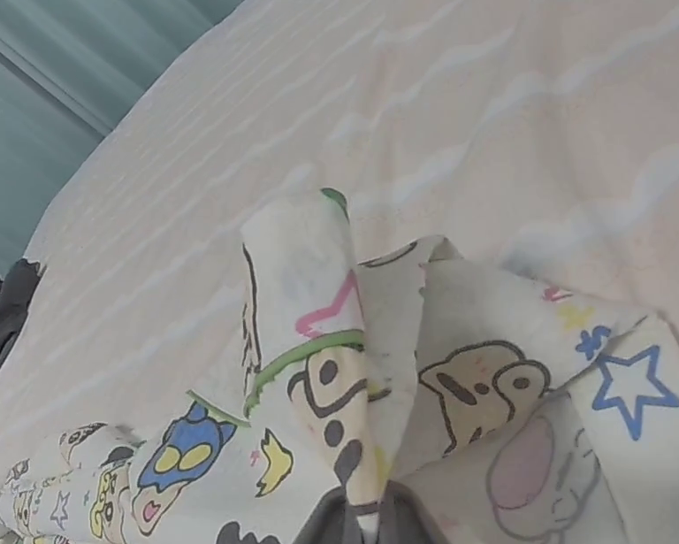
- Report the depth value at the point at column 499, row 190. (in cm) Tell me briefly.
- The depth of the point at column 499, row 190 is 17.8 centimeters.
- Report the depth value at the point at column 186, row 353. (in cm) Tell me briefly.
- The depth of the point at column 186, row 353 is 28.2 centimeters.
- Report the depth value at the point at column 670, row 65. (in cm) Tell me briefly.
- The depth of the point at column 670, row 65 is 15.0 centimeters.
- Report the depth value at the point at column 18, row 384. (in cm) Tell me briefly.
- The depth of the point at column 18, row 384 is 56.0 centimeters.
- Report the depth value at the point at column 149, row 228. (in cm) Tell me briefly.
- The depth of the point at column 149, row 228 is 47.4 centimeters.
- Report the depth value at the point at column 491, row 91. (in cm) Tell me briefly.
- The depth of the point at column 491, row 91 is 21.5 centimeters.
